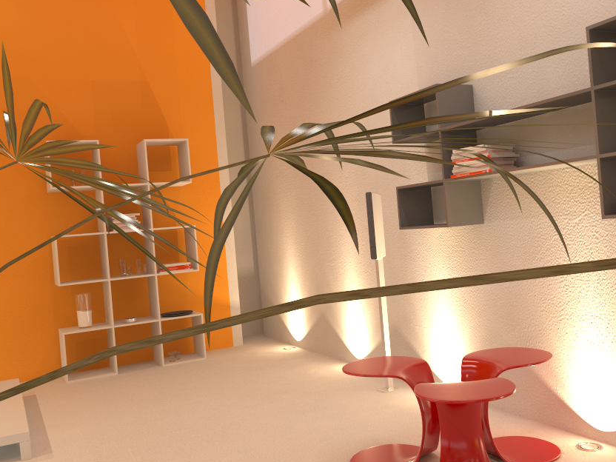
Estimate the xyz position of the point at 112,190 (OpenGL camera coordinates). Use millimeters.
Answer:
(-532, 110, -1812)

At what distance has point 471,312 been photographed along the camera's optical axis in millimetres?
3841

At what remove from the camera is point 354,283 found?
16.7 ft

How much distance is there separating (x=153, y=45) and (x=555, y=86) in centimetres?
424

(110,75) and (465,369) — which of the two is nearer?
(465,369)

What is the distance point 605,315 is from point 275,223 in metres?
3.90

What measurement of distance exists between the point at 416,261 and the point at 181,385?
2.07m

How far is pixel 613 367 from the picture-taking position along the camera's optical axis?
2955 millimetres

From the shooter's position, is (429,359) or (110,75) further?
(110,75)

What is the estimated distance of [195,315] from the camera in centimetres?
595

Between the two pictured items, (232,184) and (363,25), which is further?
(363,25)

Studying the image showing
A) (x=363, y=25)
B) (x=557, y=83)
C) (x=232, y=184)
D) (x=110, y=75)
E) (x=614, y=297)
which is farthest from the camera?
(x=110, y=75)

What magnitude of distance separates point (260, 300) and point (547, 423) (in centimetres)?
421

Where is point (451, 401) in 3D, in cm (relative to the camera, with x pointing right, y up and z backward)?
(52, -62, -238)

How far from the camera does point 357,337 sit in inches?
202

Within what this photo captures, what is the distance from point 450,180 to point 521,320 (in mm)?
841

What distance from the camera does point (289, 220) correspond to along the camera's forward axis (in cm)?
614

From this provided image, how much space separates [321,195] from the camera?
5.49m

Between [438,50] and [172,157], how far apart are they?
10.4 ft

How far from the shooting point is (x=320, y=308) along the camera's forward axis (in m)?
5.68

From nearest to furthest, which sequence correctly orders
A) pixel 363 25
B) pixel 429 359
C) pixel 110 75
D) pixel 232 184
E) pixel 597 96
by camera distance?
1. pixel 232 184
2. pixel 597 96
3. pixel 429 359
4. pixel 363 25
5. pixel 110 75

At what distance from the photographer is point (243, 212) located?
7.12 meters

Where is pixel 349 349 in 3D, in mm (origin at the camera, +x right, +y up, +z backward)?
(336, -944, -5257)
